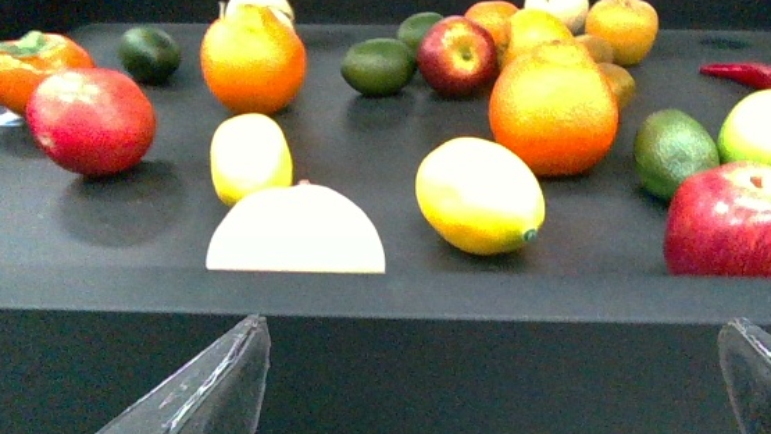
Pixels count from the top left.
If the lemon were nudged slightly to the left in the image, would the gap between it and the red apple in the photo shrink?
no

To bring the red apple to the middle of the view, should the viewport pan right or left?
right

